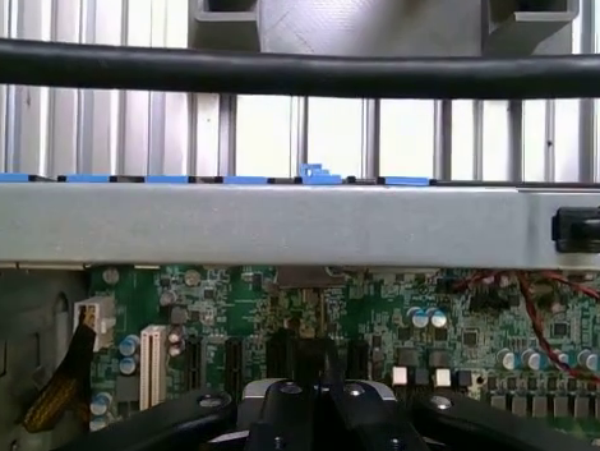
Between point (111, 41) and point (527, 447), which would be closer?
point (527, 447)

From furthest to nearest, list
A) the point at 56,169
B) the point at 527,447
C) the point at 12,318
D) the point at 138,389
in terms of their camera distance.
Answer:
the point at 56,169 > the point at 138,389 > the point at 12,318 > the point at 527,447

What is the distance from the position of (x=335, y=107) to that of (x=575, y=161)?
136 mm

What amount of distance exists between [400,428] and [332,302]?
16.2 centimetres

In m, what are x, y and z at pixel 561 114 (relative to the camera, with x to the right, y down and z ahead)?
(0.145, -0.062, 0.285)

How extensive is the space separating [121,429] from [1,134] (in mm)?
235

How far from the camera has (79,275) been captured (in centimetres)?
25.4

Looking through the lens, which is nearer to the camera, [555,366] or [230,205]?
[230,205]

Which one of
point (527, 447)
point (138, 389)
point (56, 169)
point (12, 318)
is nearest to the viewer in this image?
point (527, 447)

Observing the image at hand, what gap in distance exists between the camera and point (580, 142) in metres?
0.285

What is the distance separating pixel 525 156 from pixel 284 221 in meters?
0.224

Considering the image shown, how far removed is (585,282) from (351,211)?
20.9cm

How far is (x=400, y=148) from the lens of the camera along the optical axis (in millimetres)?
280

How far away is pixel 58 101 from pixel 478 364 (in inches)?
10.38

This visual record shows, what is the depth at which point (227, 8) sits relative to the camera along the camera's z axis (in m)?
0.258

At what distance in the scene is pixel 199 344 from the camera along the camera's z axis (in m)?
0.247

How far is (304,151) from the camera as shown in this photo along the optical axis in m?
0.277

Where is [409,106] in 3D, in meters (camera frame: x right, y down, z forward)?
(0.060, -0.066, 0.281)

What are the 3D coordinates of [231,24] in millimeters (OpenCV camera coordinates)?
(-33, -95, 236)

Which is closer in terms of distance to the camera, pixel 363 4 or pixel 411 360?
pixel 411 360

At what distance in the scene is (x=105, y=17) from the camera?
0.269 metres

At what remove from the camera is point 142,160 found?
0.891ft

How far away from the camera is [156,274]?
25.4cm
